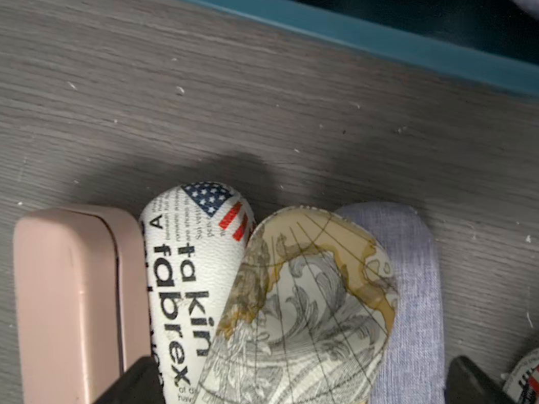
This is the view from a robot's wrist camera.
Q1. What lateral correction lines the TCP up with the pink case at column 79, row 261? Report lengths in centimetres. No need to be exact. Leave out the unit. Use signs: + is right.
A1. -10

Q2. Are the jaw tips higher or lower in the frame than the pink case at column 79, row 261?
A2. lower

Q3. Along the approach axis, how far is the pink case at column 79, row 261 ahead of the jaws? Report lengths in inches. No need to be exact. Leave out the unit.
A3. 2

